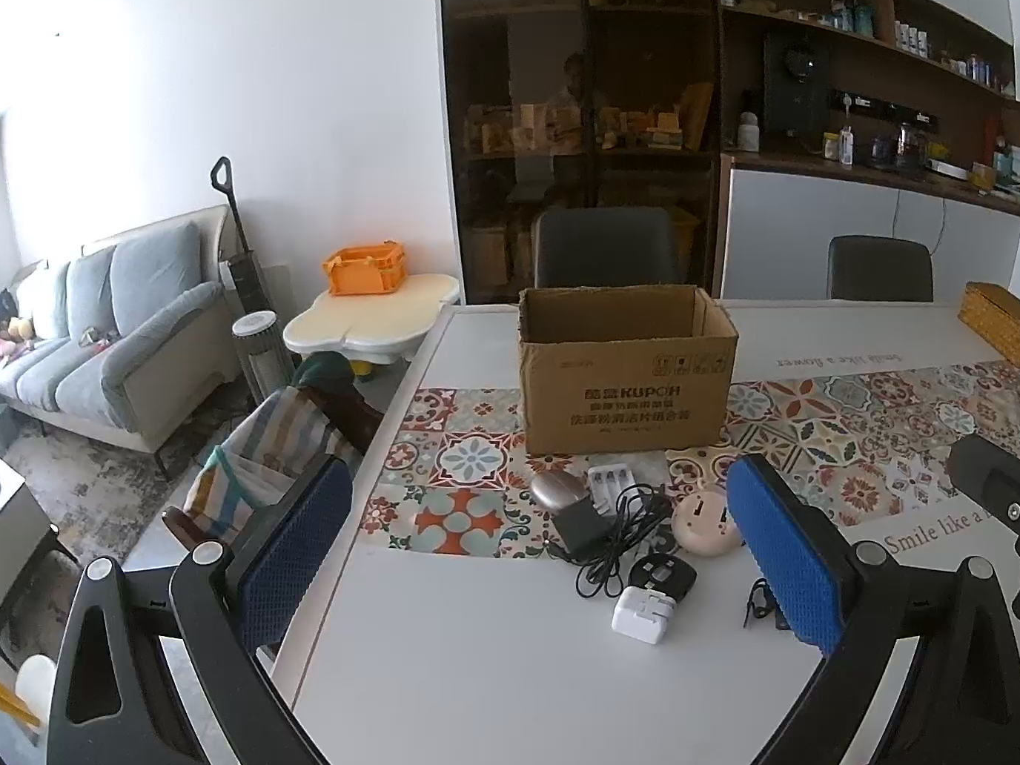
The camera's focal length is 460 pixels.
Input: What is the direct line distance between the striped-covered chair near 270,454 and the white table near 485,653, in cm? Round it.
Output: Just about 35 centimeters.
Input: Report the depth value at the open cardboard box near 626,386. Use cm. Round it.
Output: I'd estimate 47 centimeters.
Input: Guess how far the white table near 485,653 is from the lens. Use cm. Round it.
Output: It's about 30 centimeters away.
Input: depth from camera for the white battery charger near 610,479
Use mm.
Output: Roughly 471 millimeters from the viewpoint.
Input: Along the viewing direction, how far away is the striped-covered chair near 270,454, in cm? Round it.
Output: About 47 centimeters.
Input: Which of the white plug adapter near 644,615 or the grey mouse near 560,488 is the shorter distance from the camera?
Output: Going with the white plug adapter.
